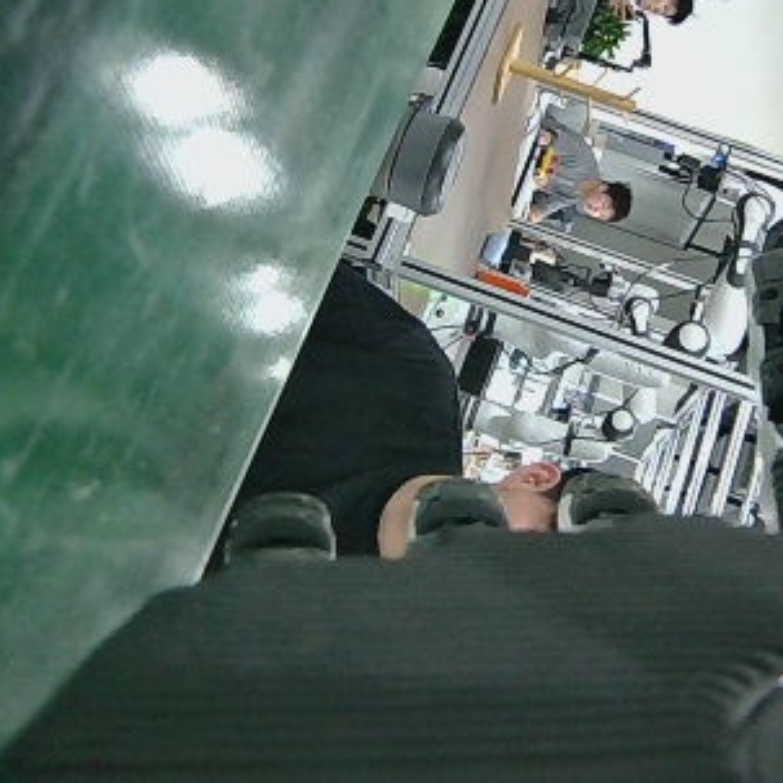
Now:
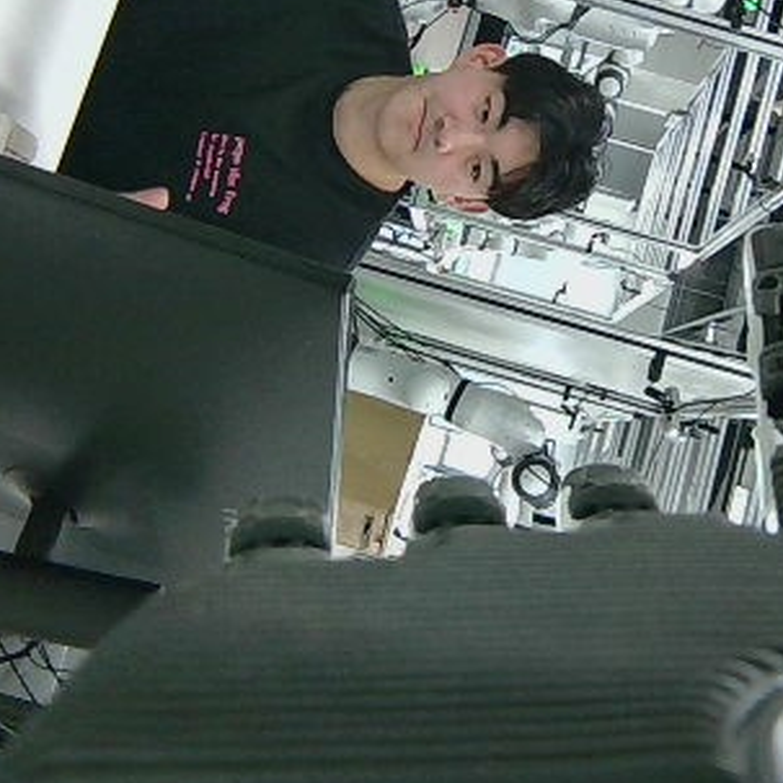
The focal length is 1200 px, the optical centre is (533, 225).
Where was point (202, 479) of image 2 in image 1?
out of view
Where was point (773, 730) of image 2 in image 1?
on the gripper
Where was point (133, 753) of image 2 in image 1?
on the gripper
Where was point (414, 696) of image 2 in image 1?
on the gripper
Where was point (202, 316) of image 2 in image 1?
out of view
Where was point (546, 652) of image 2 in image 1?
on the gripper
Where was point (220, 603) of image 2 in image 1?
on the gripper
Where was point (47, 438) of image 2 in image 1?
out of view
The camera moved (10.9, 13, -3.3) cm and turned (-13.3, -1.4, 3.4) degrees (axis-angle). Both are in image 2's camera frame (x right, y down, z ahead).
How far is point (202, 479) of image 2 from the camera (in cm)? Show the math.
In image 1: out of view, so can't triangulate
Depth ≈ 63.2 cm
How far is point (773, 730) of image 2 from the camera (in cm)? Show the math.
In image 1: it moves with the camera, so can't triangulate
Depth ≈ 8.6 cm
